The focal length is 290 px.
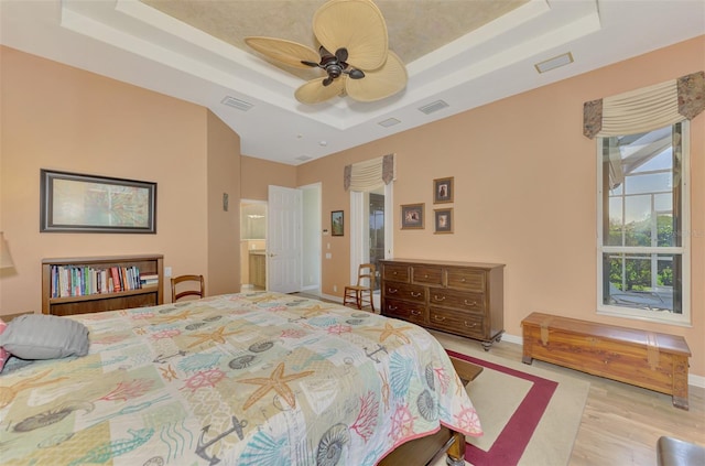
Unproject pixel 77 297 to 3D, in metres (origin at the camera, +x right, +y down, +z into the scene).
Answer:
(-2.55, 0.60, 2.65)

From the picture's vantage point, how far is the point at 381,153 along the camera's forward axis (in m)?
4.81

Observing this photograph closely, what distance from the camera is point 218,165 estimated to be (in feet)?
12.9

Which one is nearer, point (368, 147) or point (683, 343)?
point (683, 343)

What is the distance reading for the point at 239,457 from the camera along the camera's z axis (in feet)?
2.62

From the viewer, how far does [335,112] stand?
13.8 ft

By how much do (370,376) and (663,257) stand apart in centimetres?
315

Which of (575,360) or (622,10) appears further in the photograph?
(575,360)

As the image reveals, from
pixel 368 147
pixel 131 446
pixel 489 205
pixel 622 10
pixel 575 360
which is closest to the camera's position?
pixel 131 446

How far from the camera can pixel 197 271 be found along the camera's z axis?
3594 mm

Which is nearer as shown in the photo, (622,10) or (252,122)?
(622,10)

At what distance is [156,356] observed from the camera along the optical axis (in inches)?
51.8

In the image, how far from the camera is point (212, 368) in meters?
1.19

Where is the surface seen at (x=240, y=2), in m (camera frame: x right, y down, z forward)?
(-0.95, -1.96, 2.43)

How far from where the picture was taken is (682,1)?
2.09 m

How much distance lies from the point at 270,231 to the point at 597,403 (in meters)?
5.35

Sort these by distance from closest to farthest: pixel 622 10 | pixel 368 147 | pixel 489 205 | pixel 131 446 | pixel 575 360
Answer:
pixel 131 446
pixel 622 10
pixel 575 360
pixel 489 205
pixel 368 147

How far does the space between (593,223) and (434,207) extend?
5.85ft

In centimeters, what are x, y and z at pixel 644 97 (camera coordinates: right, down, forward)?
(270, -125, 264)

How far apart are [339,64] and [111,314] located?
8.14ft

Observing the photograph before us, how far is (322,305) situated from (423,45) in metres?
2.81

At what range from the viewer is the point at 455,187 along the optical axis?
3.93 m

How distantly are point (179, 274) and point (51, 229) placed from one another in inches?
46.8
